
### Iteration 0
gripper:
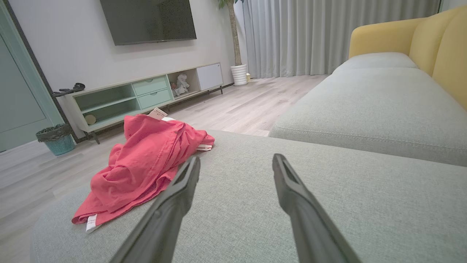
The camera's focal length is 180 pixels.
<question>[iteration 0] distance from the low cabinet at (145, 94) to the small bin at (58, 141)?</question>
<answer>92 cm</answer>
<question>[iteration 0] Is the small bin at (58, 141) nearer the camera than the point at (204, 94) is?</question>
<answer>Yep</answer>

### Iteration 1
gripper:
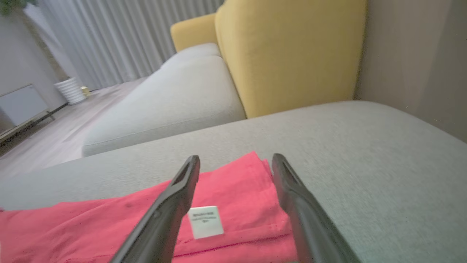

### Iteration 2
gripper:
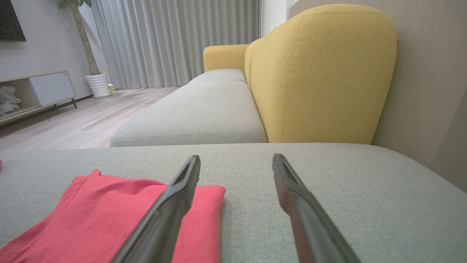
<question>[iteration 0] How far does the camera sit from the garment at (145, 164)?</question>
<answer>31 cm</answer>
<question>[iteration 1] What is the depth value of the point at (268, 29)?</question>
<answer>39 cm</answer>
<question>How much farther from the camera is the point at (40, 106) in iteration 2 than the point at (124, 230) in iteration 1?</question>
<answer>177 cm</answer>
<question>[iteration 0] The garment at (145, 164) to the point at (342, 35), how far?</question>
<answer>372 cm</answer>
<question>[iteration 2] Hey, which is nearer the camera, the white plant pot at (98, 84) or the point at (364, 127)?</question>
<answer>The point at (364, 127)</answer>
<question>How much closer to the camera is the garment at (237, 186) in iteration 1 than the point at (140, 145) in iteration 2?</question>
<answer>41 cm</answer>
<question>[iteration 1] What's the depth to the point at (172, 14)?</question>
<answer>298 cm</answer>
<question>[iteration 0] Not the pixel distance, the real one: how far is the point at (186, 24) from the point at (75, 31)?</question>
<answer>139 cm</answer>
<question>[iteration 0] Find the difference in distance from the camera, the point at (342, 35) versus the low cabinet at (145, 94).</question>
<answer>84 cm</answer>
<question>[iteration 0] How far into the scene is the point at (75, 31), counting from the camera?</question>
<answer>170 cm</answer>
